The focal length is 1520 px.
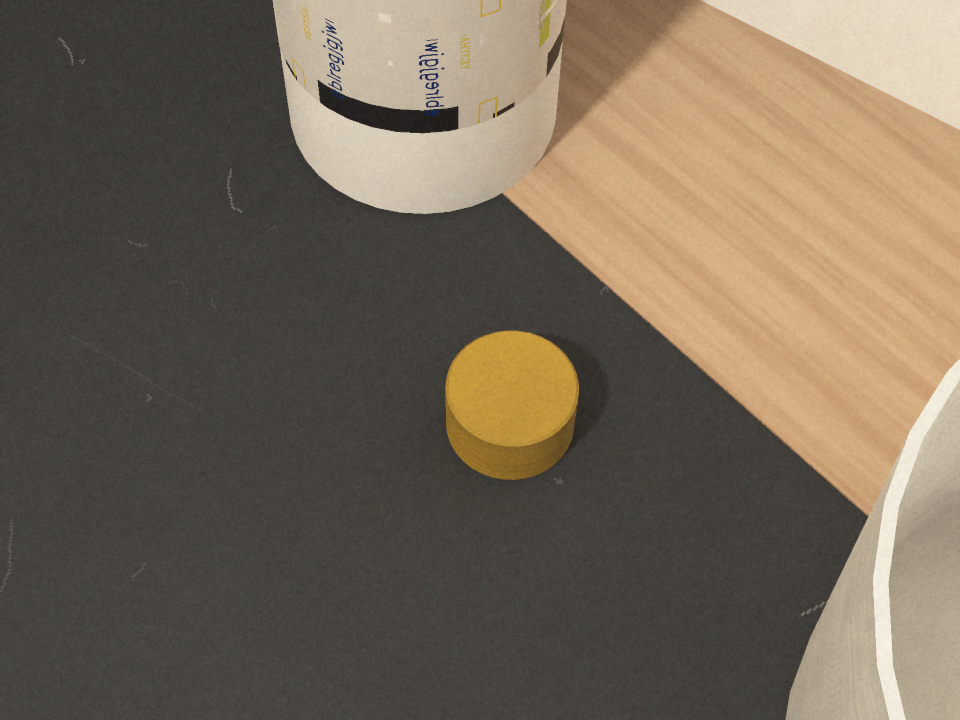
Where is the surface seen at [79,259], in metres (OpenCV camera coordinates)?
(-0.124, -0.031, 0.471)

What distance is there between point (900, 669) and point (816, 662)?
0.181 ft

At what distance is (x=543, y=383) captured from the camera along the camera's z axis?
0.42m

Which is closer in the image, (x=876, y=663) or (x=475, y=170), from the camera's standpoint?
(x=876, y=663)

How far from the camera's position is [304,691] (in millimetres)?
402

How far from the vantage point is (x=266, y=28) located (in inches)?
20.50

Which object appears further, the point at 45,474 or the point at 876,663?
the point at 45,474

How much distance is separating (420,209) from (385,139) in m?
0.04

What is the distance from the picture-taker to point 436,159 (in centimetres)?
45.8

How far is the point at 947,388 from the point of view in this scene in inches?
12.52

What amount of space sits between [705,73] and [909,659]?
21.0 centimetres

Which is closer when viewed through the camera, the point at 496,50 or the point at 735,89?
the point at 496,50

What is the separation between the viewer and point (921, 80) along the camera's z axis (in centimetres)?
49.5

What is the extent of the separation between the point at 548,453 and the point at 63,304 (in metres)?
0.16

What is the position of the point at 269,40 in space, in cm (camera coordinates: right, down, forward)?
(-7.2, -10.9, 51.8)

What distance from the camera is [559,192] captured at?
1.594 ft

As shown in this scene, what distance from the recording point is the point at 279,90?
507mm
